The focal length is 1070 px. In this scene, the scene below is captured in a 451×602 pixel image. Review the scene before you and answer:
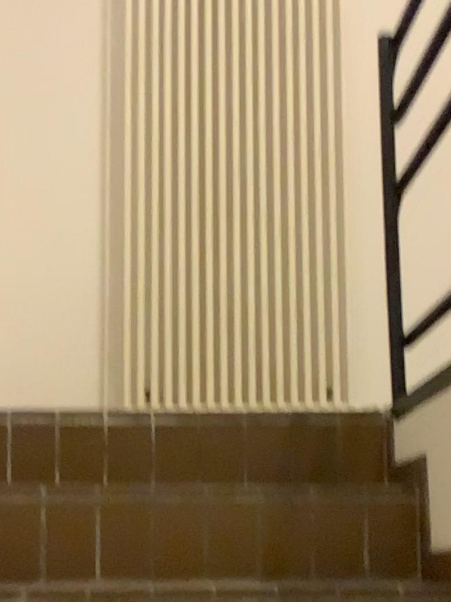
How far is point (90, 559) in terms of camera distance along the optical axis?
1989 millimetres

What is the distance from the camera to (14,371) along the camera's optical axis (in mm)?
3549

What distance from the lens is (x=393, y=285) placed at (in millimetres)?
2482

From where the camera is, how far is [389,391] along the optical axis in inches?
95.0

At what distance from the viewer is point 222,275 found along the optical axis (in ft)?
11.7

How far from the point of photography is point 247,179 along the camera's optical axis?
11.9 feet

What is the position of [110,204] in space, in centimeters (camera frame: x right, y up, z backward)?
(-39, 32, -368)

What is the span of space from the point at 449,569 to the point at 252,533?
0.40 meters

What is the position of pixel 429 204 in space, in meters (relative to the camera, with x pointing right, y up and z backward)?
(0.65, 0.30, -3.44)

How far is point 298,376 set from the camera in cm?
347

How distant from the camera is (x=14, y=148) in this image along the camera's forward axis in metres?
3.77

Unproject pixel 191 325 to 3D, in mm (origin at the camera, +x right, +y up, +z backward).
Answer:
(-112, -84, -3542)

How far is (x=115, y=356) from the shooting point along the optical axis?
3.55 metres
